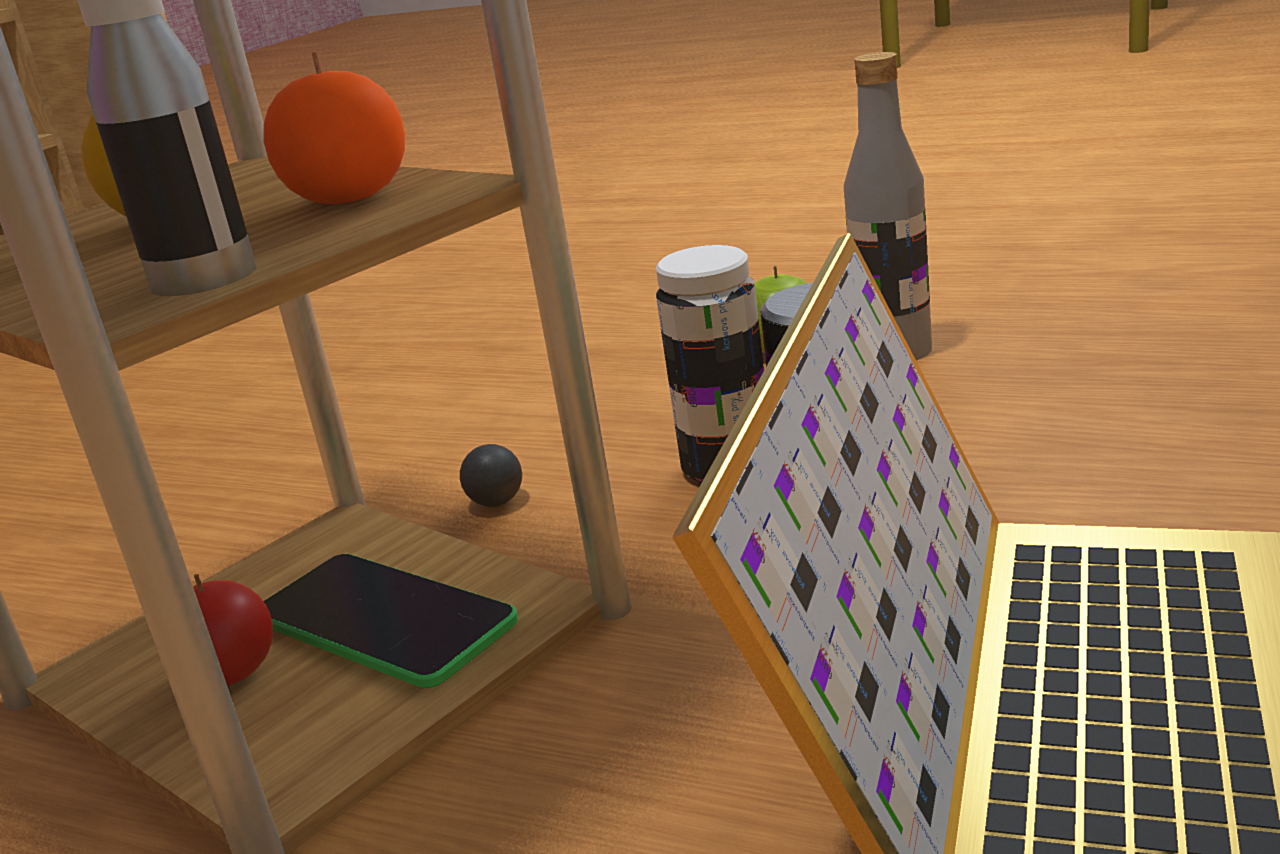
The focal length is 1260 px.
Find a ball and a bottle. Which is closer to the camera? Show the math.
Ball: at (490, 475), depth ≈ 84.1 cm
Bottle: at (164, 150), depth ≈ 49.6 cm
Depths: 49.6 < 84.1
Closer: bottle
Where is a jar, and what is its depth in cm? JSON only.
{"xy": [708, 347], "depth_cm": 79.7}
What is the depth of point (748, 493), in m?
0.46
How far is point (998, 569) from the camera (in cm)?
68.7
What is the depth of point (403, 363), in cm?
114.8
